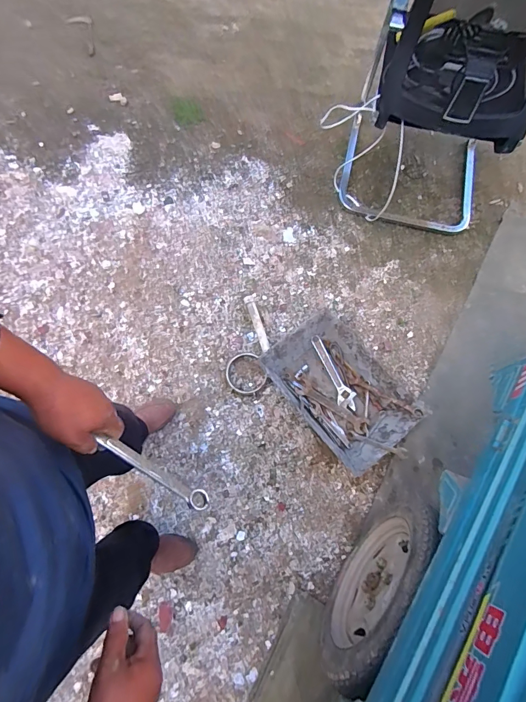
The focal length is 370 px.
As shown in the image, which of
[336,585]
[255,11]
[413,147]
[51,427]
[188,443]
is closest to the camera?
[51,427]

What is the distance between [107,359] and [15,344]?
0.958m

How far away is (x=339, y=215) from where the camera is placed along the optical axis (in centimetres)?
147.1

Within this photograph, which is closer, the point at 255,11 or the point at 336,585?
the point at 336,585

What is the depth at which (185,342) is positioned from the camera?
1320 millimetres

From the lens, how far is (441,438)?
1218 mm

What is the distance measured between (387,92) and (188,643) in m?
1.696

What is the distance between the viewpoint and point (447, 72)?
109.0 cm

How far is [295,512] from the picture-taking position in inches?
44.85

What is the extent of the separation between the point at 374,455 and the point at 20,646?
3.274 ft

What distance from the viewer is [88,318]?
4.402 feet

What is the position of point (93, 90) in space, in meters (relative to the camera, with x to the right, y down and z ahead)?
(-0.752, -1.157, 1.639)

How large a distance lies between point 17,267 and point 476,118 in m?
1.621

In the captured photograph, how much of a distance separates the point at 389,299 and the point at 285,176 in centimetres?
66.2

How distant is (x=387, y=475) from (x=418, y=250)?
0.852 meters

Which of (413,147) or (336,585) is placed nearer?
(336,585)

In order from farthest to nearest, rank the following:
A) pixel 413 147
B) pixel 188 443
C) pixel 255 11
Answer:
1. pixel 255 11
2. pixel 413 147
3. pixel 188 443

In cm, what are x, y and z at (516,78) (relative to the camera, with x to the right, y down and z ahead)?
(73.5, -78.7, 106.8)

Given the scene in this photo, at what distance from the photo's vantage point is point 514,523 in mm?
565

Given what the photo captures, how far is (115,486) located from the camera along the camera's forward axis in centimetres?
113.9

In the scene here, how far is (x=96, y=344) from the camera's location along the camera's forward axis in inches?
51.57

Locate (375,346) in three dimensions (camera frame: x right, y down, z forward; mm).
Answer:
(403, -17, 1318)
